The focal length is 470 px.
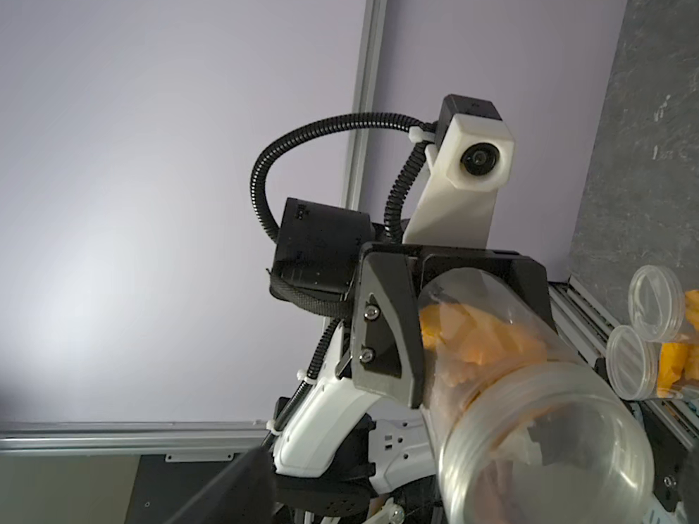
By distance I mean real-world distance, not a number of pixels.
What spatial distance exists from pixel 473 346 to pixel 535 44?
2.091ft

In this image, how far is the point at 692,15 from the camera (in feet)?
1.544

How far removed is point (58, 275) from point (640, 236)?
0.814 m

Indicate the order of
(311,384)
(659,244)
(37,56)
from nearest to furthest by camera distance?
(311,384) → (659,244) → (37,56)

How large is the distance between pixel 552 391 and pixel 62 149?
773 mm

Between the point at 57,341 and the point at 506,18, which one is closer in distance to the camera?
the point at 506,18

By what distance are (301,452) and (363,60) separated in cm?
47.8

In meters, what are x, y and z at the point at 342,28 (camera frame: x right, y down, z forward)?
(-0.006, -0.314, 0.680)

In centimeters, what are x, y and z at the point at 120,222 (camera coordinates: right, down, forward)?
(-30.7, -5.9, 78.0)

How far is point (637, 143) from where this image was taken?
1.874ft

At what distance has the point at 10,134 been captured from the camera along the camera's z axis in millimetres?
748

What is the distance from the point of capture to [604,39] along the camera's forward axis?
647 mm

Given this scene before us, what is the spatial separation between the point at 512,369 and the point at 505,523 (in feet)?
0.135

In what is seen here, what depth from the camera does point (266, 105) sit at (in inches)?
28.34

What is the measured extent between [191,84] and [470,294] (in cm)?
61.3

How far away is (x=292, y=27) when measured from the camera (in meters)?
0.685

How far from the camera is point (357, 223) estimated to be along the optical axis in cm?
34.2

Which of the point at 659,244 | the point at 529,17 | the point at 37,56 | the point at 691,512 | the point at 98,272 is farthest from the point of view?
the point at 98,272

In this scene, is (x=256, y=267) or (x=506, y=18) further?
(x=256, y=267)

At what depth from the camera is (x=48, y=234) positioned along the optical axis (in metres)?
0.787

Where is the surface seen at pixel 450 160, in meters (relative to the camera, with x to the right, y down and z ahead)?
(0.051, -0.048, 0.231)

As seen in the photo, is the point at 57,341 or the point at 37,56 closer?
the point at 37,56

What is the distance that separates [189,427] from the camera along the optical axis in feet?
2.908
